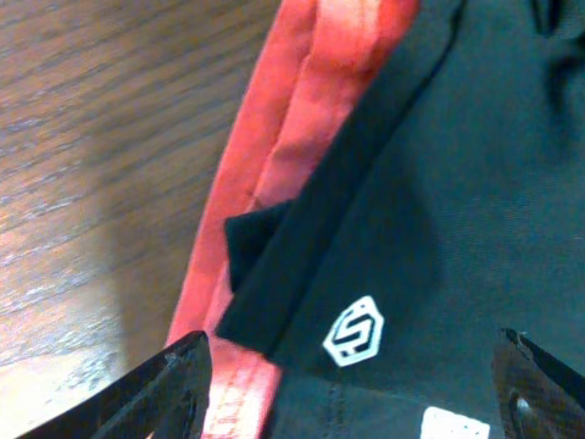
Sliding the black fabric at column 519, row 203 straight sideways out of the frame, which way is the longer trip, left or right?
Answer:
left
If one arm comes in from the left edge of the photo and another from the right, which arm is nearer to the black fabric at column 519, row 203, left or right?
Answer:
right
